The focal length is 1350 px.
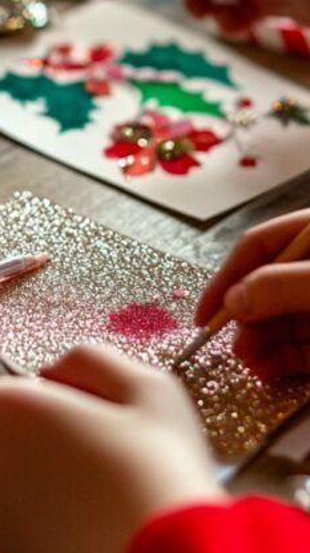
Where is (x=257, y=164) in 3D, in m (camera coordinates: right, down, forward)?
(0.07, -0.07, 0.89)

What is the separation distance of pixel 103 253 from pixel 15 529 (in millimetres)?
247

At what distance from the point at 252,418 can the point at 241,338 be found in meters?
0.05

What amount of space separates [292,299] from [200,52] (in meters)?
0.39

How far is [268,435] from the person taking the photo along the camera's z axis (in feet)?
2.14

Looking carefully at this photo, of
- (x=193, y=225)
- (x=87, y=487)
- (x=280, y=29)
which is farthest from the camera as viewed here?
(x=280, y=29)

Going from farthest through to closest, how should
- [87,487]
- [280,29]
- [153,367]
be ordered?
[280,29] > [153,367] > [87,487]

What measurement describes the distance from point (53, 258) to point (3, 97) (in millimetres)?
211

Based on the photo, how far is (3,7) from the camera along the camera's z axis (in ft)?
3.42

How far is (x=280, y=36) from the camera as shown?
102cm

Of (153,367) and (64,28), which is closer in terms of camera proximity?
(153,367)

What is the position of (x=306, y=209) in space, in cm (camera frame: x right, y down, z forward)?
(9, -4, 79)

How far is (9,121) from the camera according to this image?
91 cm

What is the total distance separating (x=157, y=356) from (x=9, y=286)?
0.10m

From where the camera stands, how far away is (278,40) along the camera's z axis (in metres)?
1.02

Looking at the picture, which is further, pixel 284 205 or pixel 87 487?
pixel 284 205

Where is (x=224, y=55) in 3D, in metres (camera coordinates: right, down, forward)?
(0.05, -0.17, 1.01)

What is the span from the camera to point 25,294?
74 cm

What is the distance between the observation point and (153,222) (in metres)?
0.82

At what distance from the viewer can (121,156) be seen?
88cm

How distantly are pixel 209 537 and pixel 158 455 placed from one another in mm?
52

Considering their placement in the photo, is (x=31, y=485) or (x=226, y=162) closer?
(x=31, y=485)

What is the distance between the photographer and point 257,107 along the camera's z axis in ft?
3.13
